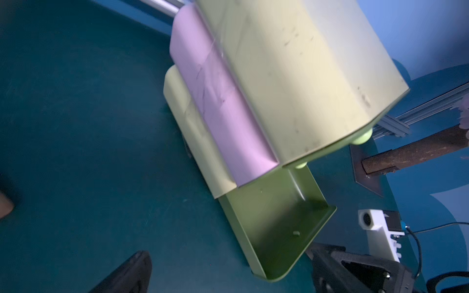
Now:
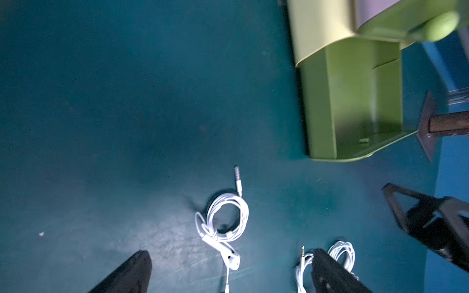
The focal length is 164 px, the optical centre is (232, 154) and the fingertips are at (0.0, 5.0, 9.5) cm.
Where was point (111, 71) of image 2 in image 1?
out of view
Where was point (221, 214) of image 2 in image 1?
out of view
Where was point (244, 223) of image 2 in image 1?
out of view
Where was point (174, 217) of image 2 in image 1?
out of view
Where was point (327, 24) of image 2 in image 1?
[220, 181]
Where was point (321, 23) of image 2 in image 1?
[216, 179]
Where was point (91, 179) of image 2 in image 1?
out of view
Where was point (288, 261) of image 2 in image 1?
out of view
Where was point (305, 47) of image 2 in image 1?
[214, 190]
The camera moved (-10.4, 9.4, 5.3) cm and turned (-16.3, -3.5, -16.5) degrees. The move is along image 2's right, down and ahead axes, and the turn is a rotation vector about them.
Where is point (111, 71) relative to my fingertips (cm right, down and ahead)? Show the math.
Same point in image 1: out of view, so can't triangulate
Estimated depth ≈ 14.1 cm
Right of the camera ≈ -10.3 cm
Down from the camera ≈ -6.7 cm
From the fingertips = (right, down, depth) - fingertips = (-10.3, -6.7, 14.1) - (0.0, 5.0, 9.5) = (-10.3, -11.7, 4.6) cm
Would closing now pinch that exact spot? no
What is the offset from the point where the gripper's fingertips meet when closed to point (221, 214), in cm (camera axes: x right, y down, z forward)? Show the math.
Same point in image 1: out of view, so can't triangulate
Estimated depth ≈ 19.0 cm
Right of the camera ≈ -1.2 cm
Down from the camera ≈ 6.5 cm
From the fingertips = (right, down, depth) - fingertips = (-1.2, 6.5, 19.0) - (0.0, 5.0, 9.5) = (-1.2, 1.5, 9.5) cm
Would closing now pinch that exact spot? no
